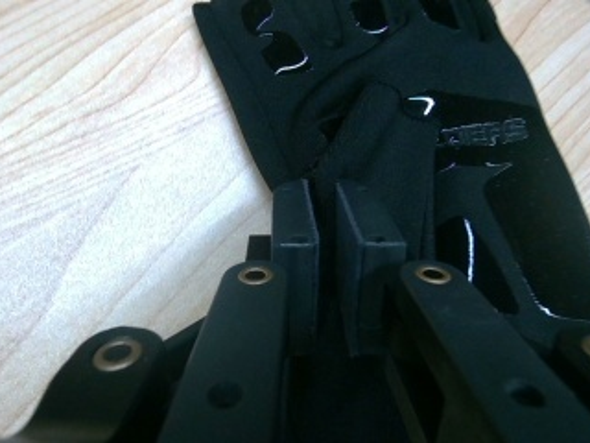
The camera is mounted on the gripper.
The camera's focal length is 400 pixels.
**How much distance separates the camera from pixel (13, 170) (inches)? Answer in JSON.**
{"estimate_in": 4.3}

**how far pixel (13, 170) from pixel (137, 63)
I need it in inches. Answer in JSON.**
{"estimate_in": 1.9}

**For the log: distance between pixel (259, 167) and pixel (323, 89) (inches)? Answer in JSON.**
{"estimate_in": 1.2}

